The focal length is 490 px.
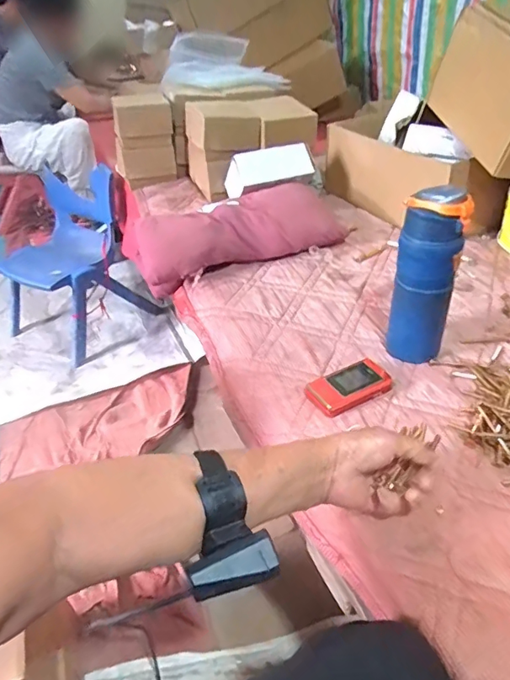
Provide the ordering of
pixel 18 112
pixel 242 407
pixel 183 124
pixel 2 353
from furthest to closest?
pixel 18 112 → pixel 2 353 → pixel 183 124 → pixel 242 407

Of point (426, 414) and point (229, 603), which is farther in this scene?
point (229, 603)

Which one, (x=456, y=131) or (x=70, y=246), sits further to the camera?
(x=70, y=246)

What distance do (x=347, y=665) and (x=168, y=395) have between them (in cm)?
99.6

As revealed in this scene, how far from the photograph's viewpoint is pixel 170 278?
2.876ft

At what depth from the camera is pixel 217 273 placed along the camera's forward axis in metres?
0.89

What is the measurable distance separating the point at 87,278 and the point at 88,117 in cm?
79.7

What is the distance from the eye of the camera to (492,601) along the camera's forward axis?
422 mm

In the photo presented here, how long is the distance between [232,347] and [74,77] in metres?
1.94

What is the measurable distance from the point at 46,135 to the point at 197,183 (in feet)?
3.35

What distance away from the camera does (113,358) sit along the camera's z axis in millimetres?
1390

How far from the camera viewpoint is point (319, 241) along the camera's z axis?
37.53 inches

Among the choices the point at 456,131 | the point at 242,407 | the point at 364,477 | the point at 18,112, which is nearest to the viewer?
the point at 364,477

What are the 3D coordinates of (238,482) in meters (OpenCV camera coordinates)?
(-0.013, 0.115, 0.400)

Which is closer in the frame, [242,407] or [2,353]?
[242,407]

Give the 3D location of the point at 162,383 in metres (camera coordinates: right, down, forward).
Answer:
(-0.254, 0.118, 1.349)

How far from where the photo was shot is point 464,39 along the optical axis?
0.84 m

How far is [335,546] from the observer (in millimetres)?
534

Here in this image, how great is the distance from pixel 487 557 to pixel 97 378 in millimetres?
1106

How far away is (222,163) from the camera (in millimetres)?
1102

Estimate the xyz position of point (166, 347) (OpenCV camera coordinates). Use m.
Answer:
(-0.260, 0.021, 1.449)

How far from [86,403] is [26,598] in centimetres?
104.8

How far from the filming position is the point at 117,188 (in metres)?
1.41
